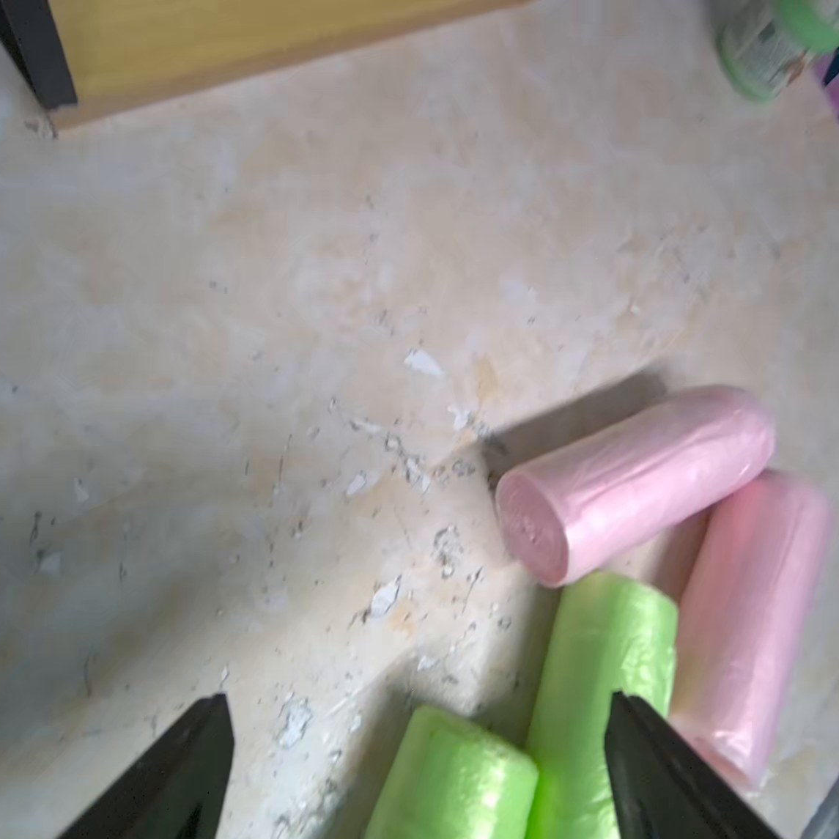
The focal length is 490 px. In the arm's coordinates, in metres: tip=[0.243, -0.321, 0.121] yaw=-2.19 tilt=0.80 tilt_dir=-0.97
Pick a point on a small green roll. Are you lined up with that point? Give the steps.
Small green roll: at (449, 816)
Spot straight below the gripper: (337, 654)
Gap right in the image ≈ 0.033 m
Gap up in the image ≈ -0.044 m
Image right, in the arm's axes = (cos(yaw), sin(yaw)) = (cos(-2.19), sin(-2.19)) = (-0.580, -0.814)
Image up, in the arm's axes = (-sin(yaw), cos(yaw)) = (0.814, -0.580)
Move = gap right × image right + gap up × image up = 0.033 × (-0.580, -0.814) + (-0.044) × (0.814, -0.580) = (-0.055, -0.001) m
Target = tip + move = (0.243, -0.321) + (-0.055, -0.001) = (0.188, -0.322) m
Distance to move = √((-0.055)² + (-0.001)²) = 0.055 m
Lined up (within 0.02 m)? 0.055 ≥ 0.02, so no
